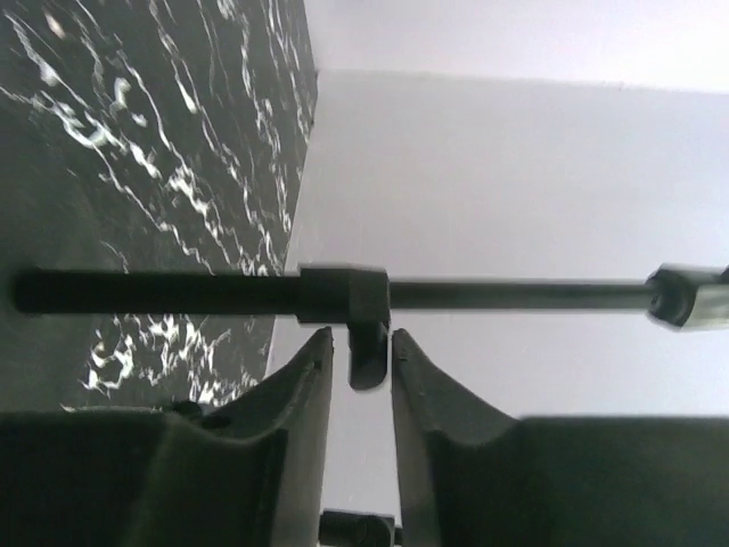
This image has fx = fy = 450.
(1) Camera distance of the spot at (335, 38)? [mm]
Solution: 714 mm
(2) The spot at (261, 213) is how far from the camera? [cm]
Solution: 50 cm
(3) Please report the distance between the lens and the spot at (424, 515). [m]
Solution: 0.07 m
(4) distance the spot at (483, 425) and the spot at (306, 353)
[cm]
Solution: 6 cm
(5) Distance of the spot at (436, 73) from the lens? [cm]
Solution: 76 cm
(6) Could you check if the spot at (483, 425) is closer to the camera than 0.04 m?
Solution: nope
